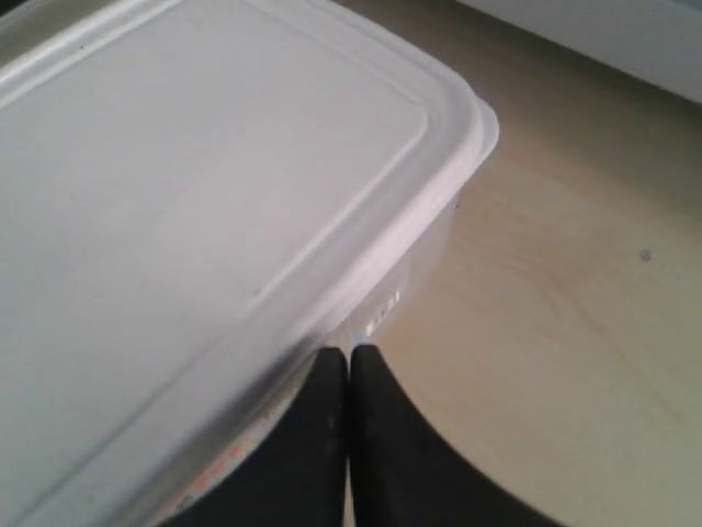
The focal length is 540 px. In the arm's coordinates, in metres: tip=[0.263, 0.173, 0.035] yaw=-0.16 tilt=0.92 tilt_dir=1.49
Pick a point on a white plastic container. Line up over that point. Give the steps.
White plastic container: at (199, 187)
Where the gripper would land: (359, 439)
Offset right in the picture ≈ -0.040 m
Offset up in the picture ≈ 0.052 m
Picture right, in the arm's axes = (cos(yaw), sin(yaw)) = (cos(-0.16), sin(-0.16)) = (0.987, -0.159)
Picture up, in the arm's axes = (-sin(yaw), cos(yaw)) = (0.159, 0.987)
Move = offset right × picture right + offset up × picture up = -0.040 × (0.987, -0.159) + 0.052 × (0.159, 0.987) = (-0.031, 0.058) m
Target = tip + move = (0.263, 0.173) + (-0.031, 0.058) = (0.232, 0.231) m
Length of the move = √((-0.031)² + 0.058²) = 0.066 m
Lined up before moving (within 0.02 m)? 0.066 ≥ 0.02, so no
